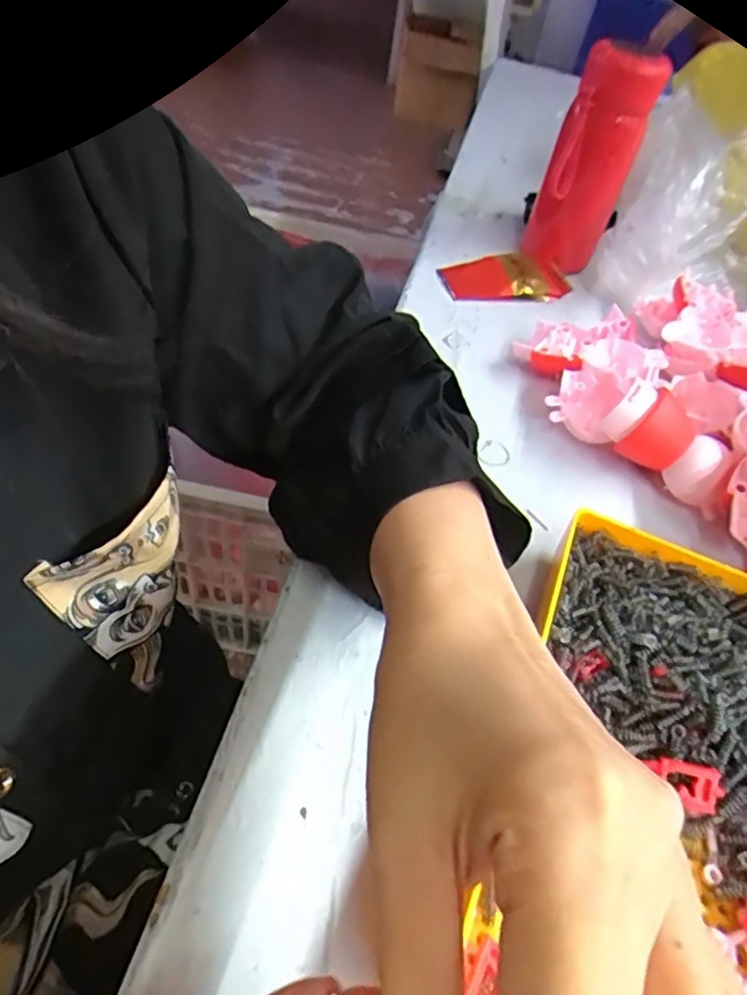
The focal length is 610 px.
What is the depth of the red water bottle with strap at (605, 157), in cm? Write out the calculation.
Edge pixels: (638, 49), (549, 269)
Actual size: about 21.9 cm
Apparent size = sqrt((638 - 549)^2 + (269 - 49)^2) = 237 px
Distance = focal length * actual size / apparent size = 610 * 21.9 / 237 = 56.4 cm
